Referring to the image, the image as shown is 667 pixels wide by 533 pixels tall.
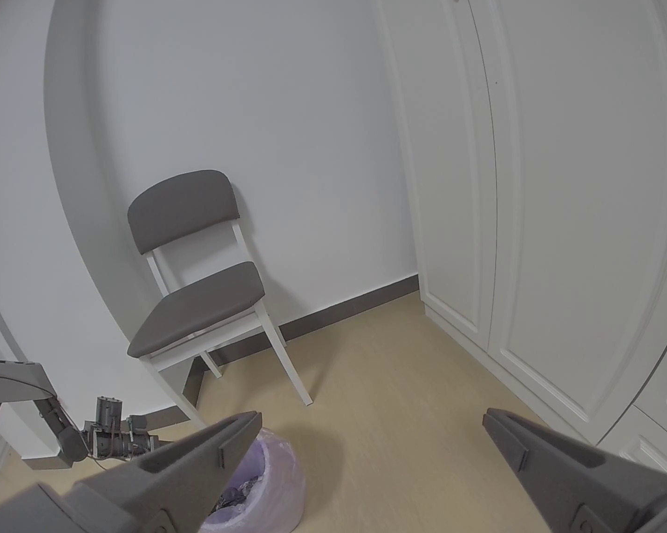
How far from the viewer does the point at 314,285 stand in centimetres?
105.6

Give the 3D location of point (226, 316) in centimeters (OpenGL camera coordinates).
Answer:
(-25.3, -11.2, -54.3)

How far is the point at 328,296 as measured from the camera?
109.1cm

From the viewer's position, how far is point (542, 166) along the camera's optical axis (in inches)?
12.19

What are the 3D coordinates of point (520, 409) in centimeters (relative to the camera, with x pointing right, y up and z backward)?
(51.0, -38.8, -46.9)

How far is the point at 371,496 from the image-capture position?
40.9 cm

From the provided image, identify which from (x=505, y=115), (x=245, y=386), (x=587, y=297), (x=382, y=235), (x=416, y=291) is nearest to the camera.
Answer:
(x=587, y=297)

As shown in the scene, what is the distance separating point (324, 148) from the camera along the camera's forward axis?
894 mm

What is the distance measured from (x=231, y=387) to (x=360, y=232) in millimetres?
846

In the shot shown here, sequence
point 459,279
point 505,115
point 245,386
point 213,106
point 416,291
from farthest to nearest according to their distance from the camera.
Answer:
point 416,291 > point 245,386 > point 213,106 > point 459,279 > point 505,115

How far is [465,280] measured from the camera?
637 millimetres

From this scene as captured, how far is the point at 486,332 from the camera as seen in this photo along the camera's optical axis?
592 millimetres

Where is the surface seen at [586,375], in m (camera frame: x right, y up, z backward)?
(0.486, -0.200, -0.281)

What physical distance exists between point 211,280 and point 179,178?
14.61 inches

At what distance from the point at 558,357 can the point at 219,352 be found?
1223 millimetres

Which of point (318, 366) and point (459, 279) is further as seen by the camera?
point (318, 366)

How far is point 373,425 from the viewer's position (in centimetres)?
59.5

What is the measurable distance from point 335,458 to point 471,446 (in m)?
0.363

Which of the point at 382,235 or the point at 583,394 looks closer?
the point at 583,394

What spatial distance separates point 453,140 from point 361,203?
0.517 metres

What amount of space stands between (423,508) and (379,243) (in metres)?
0.965

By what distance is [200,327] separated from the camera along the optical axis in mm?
524

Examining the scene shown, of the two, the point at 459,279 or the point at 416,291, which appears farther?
the point at 416,291
